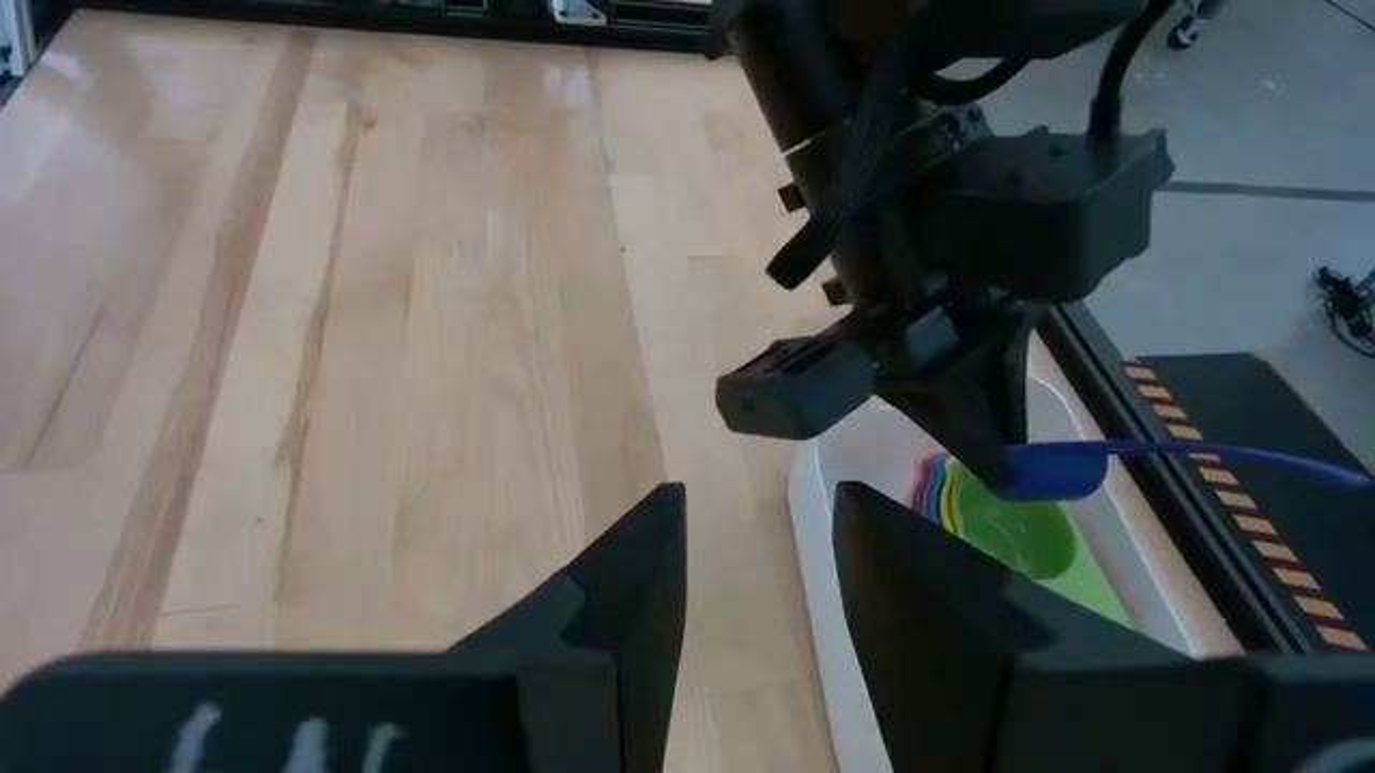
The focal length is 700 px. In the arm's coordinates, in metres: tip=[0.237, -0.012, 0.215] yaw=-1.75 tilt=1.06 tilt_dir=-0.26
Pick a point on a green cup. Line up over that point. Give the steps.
Green cup: pixel (1021, 527)
Going straight down, the gripper lands: below the image
Gap right in the image: about 0.163 m
Gap up in the image: about 0.095 m
Image right, in the arm's axes = (cos(yaw), sin(yaw)) = (cos(-1.75), sin(-1.75)) = (-0.178, -0.984)
Image up, in the arm's axes = (-sin(yaw), cos(yaw)) = (0.984, -0.178)
Move = gap right * image right + gap up * image up = 0.163 * (-0.178, -0.984) + 0.095 * (0.984, -0.178) = (0.064, -0.177) m
New position = tip + move = (0.237, -0.012) + (0.064, -0.177) = (0.301, -0.189) m
Length of the move = sqrt(0.064^2 + (-0.177)^2) = 0.188 m
Lined up before the move (within 0.02 m)? 0.188 >= 0.02, so no
